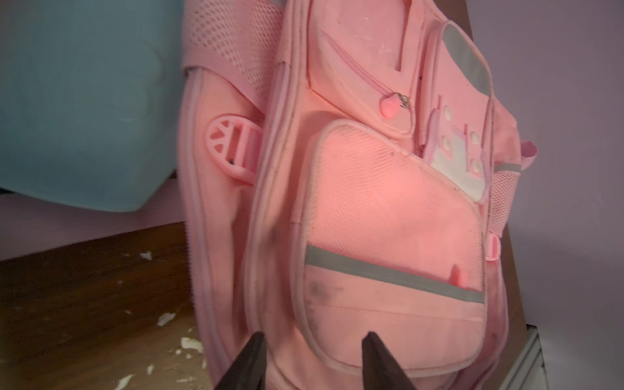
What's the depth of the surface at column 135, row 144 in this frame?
roughly 0.128 metres
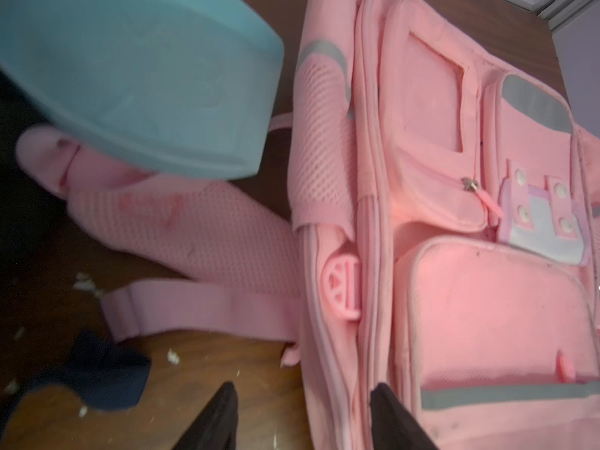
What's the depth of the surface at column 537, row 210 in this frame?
roughly 0.221 metres
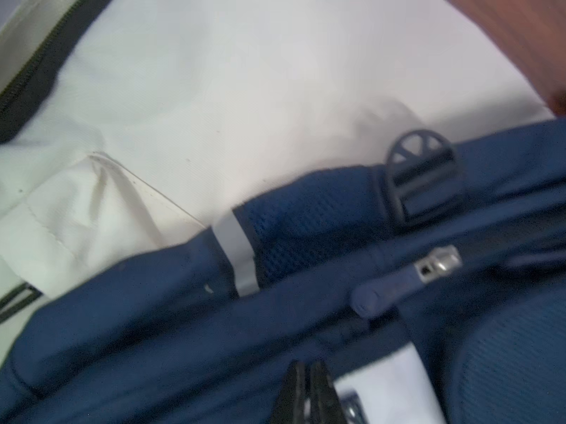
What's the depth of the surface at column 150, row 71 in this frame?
roughly 0.155 metres
